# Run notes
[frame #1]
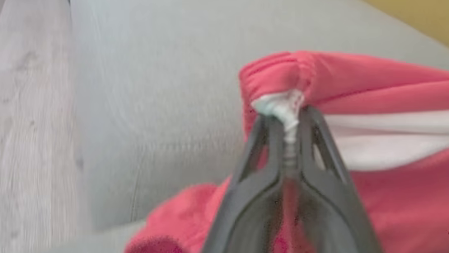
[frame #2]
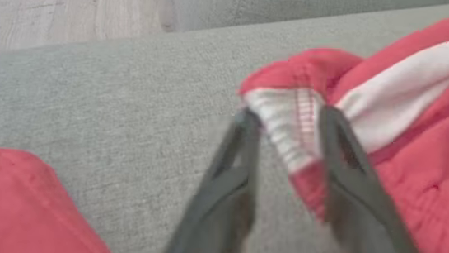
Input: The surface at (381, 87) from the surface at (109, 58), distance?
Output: 14.7 cm.
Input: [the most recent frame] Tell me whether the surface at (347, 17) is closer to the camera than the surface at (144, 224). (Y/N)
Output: N.
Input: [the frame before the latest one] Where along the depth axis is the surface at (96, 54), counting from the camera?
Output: 58.5 cm.
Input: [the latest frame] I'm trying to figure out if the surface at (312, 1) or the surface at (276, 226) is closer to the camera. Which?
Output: The surface at (276, 226).
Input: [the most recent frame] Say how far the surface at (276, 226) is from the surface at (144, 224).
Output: 4.5 cm.
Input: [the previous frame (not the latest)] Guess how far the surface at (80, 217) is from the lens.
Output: 77.2 cm.
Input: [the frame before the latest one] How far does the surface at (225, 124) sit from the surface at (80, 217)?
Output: 45.6 cm.
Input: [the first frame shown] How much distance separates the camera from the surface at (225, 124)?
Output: 42.8 cm.
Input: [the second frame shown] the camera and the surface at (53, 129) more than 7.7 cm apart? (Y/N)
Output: Y.
